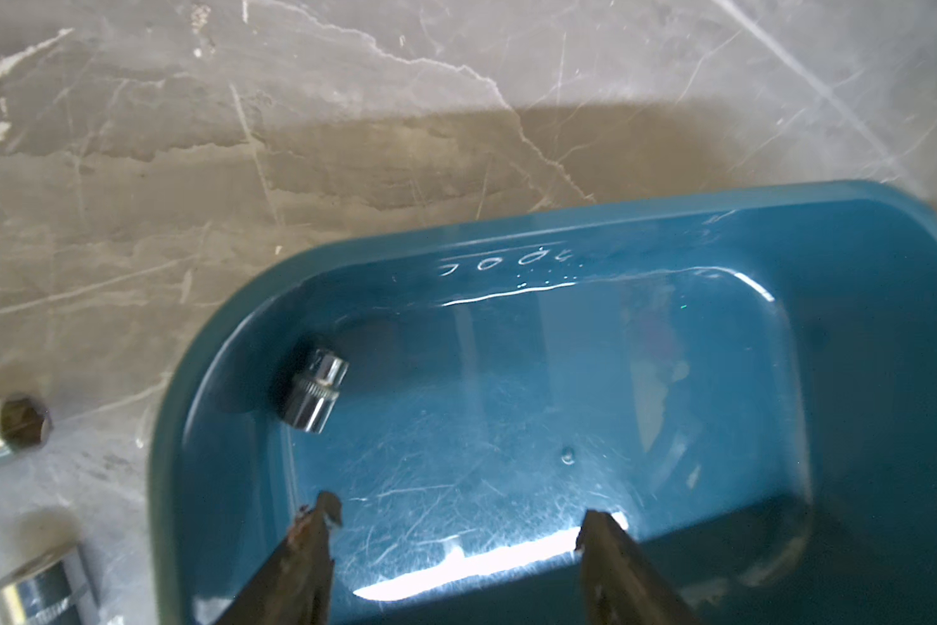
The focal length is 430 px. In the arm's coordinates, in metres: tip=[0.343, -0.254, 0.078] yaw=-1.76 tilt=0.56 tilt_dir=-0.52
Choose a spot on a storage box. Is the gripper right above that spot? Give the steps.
Storage box: at (892, 268)
Where the gripper would land: (415, 449)
Gap right in the image ≈ 0.155 m
Gap up in the image ≈ 0.061 m
Image right, in the arm's axes = (cos(yaw), sin(yaw)) = (cos(-1.76), sin(-1.76)) = (-0.188, -0.982)
Image up, in the arm's axes = (-sin(yaw), cos(yaw)) = (0.982, -0.188)
Move = gap right × image right + gap up × image up = 0.155 × (-0.188, -0.982) + 0.061 × (0.982, -0.188) = (0.031, -0.164) m
New position = tip + move = (0.343, -0.254) + (0.031, -0.164) = (0.374, -0.418) m
Length of the move = √(0.031² + (-0.164)²) = 0.167 m
Lined up (within 0.02 m)? 0.167 ≥ 0.02, so no
